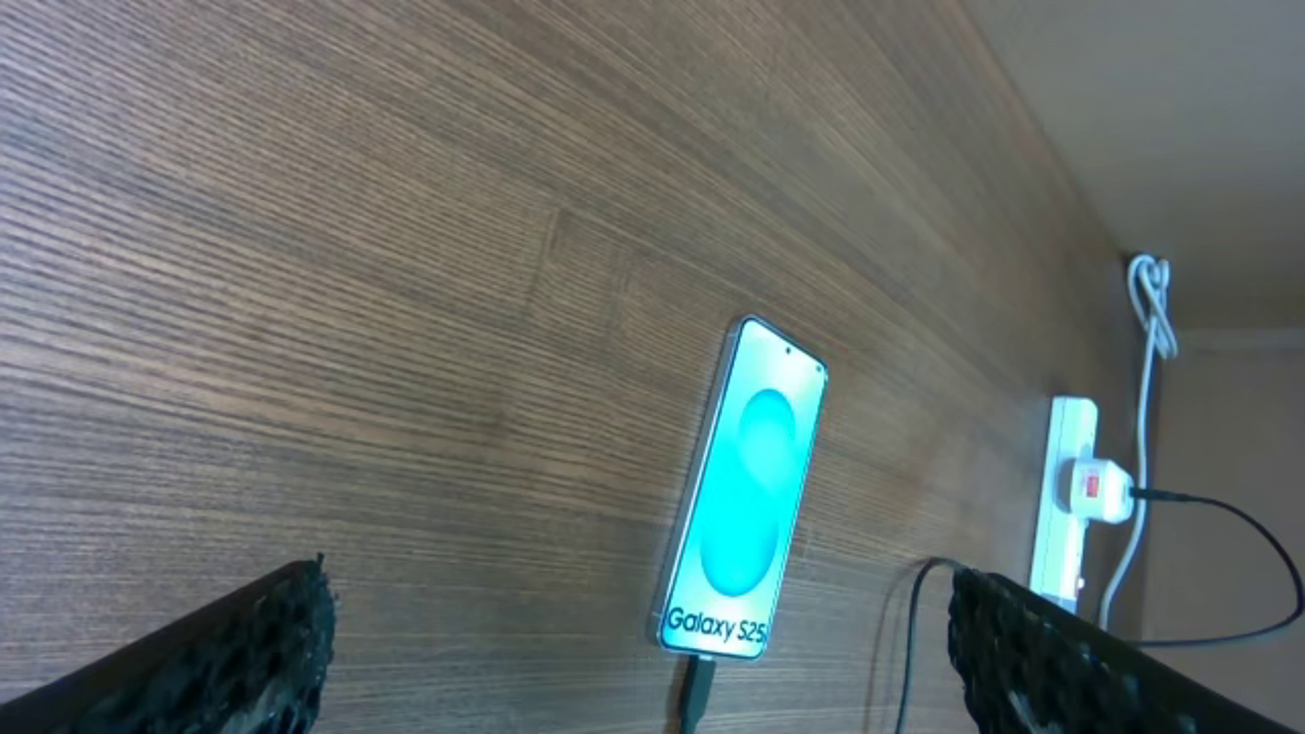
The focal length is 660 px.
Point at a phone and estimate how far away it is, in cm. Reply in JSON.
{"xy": [767, 394], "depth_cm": 30.4}
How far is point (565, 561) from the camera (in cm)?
24.1
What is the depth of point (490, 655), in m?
0.221
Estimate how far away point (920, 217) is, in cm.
42.1
